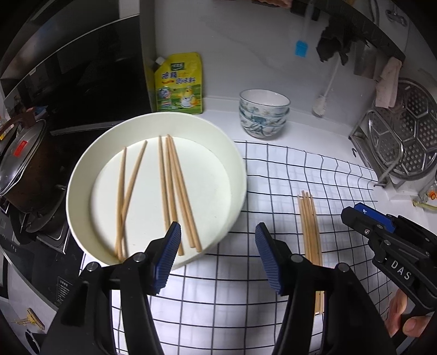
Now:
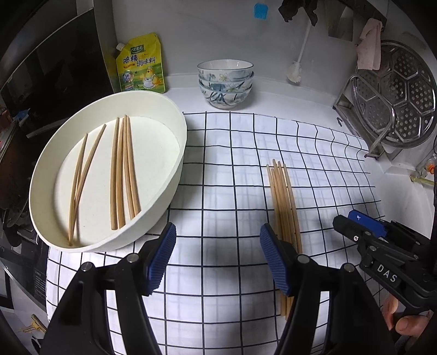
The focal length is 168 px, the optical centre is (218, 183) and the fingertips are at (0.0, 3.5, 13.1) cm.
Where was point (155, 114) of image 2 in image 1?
[201, 139]
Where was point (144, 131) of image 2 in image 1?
[190, 154]
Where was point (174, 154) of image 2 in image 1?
[225, 182]
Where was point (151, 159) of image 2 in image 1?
[203, 185]
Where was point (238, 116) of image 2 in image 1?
[274, 148]
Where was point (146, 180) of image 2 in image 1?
[200, 207]
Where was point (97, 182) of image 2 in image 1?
[145, 202]
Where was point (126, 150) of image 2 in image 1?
[175, 172]
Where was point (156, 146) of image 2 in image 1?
[205, 172]
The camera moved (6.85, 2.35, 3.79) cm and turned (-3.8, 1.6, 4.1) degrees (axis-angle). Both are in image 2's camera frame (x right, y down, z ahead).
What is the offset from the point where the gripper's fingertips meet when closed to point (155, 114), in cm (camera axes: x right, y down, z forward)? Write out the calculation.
In image 1: (201, 139)
Lens distortion: too large to triangulate
Depth by eye ≈ 27.7 cm
Right of the camera ≈ -11.7 cm
Down from the camera ≈ -12.8 cm
Offset = (right, down, depth) − fingertips = (-11.7, -12.8, 27.7) − (0.0, 3.5, 13.1) = (-11.7, -16.3, 14.6) cm
Is that point where the fingertips would close? no
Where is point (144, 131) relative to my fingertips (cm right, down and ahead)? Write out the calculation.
In image 1: (190, 154)
Lens distortion: too large to triangulate
Depth by eye ≈ 27.4 cm
Right of the camera ≈ -13.5 cm
Down from the camera ≈ -9.5 cm
Offset = (right, down, depth) − fingertips = (-13.5, -9.5, 27.4) − (0.0, 3.5, 13.1) = (-13.5, -13.0, 14.3) cm
Is that point where the fingertips would close? no
